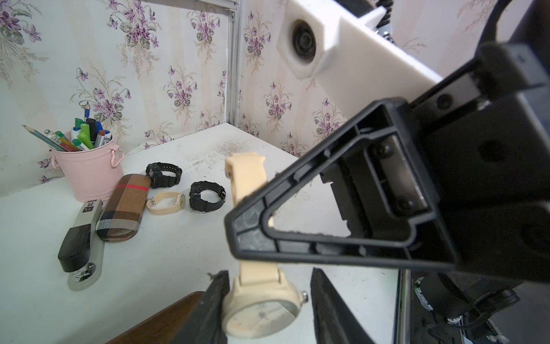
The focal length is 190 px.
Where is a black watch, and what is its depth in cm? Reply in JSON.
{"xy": [161, 181], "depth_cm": 44.4}
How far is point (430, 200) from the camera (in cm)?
6.8
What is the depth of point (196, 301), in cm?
22.1
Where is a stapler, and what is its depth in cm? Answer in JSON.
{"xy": [81, 251], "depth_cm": 26.8}
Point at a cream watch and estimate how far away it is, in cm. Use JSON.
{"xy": [264, 301], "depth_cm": 6.8}
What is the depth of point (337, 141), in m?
0.078
